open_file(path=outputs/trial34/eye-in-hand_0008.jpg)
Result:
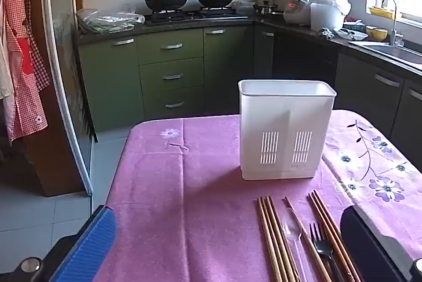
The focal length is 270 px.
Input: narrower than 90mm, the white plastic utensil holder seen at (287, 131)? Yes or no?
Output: no
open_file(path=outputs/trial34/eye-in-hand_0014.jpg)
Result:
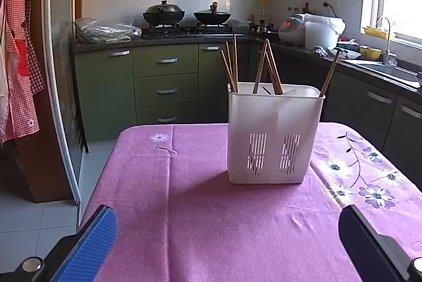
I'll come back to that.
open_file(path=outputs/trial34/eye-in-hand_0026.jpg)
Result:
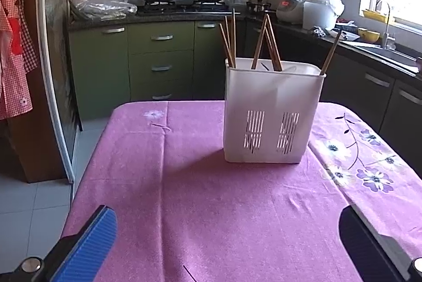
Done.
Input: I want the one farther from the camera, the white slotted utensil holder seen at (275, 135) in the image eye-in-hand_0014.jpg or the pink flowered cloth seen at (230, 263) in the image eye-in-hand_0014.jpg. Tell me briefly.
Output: The white slotted utensil holder.
